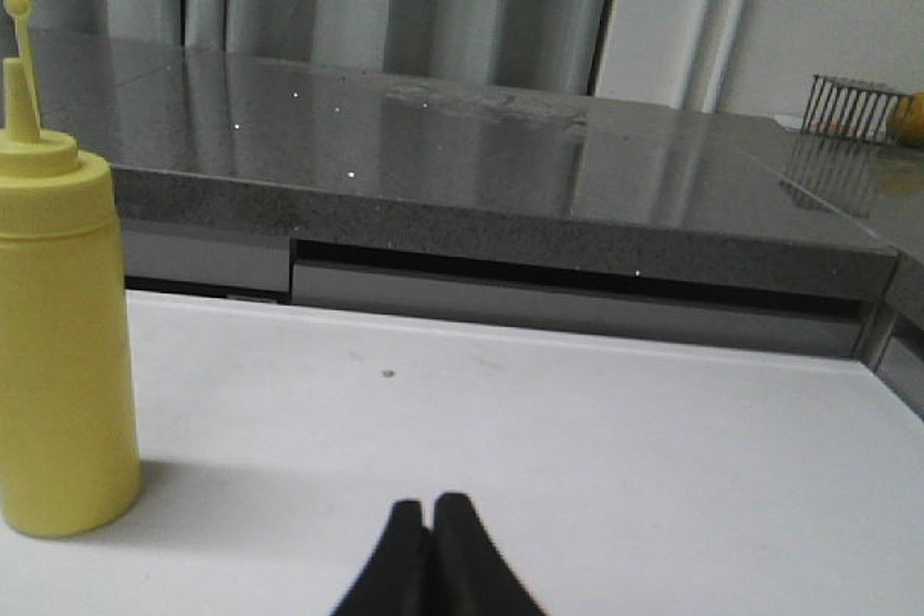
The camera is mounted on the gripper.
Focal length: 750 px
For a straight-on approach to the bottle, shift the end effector 150mm left and 18mm up.
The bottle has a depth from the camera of 278mm.
